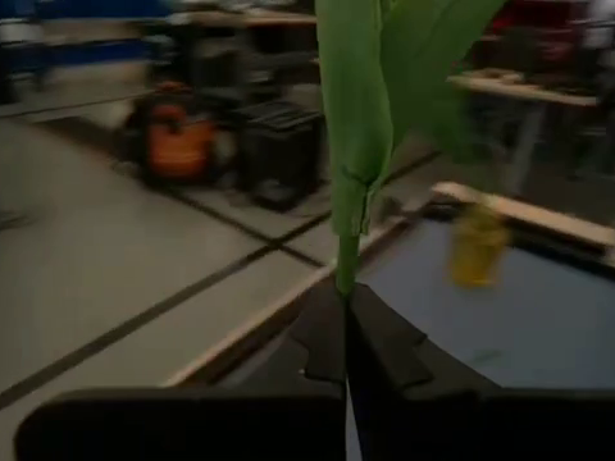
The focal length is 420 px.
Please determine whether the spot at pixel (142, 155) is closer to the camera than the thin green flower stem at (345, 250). nope
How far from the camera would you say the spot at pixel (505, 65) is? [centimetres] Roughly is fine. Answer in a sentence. The image puts the spot at pixel (505, 65) at a depth of 288 cm.
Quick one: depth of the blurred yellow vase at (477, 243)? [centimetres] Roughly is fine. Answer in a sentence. The distance between the camera and the blurred yellow vase at (477, 243) comes out to 54 cm.
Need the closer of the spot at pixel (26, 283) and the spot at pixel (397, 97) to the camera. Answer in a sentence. Checking the spot at pixel (26, 283) against the spot at pixel (397, 97), the one with less depth is the spot at pixel (397, 97).
